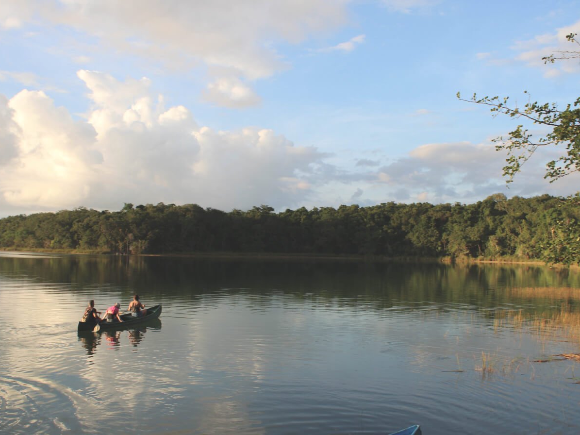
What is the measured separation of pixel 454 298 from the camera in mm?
34134

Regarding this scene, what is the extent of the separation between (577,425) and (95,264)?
6353cm

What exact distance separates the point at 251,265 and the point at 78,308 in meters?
47.2

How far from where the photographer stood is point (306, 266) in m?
73.4

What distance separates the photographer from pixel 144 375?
534 inches

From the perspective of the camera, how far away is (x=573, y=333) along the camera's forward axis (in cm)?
2098

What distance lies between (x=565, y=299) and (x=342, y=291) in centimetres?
1548

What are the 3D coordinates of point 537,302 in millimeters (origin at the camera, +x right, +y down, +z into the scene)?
(16329, 5605, 32214)

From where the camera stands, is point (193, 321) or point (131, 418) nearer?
point (131, 418)

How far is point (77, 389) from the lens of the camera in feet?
40.2

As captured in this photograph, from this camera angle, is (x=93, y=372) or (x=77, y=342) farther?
(x=77, y=342)

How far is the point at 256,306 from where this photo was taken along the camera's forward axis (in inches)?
1115

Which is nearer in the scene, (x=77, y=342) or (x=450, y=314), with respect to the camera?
(x=77, y=342)

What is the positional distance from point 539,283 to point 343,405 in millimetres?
41728

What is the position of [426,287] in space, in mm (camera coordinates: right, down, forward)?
(11965, 6121, 42730)

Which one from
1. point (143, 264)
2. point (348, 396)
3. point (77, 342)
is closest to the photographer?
point (348, 396)

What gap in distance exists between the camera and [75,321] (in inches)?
868

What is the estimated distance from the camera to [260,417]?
10.6 m

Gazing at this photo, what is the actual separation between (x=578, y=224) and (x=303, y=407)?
887 cm

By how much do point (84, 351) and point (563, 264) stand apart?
15199 mm

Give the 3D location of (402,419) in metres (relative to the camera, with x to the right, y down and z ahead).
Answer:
(2.48, 4.45, 10.74)

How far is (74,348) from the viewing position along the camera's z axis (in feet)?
55.5

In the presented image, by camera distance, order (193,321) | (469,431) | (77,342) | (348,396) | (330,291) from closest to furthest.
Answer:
1. (469,431)
2. (348,396)
3. (77,342)
4. (193,321)
5. (330,291)
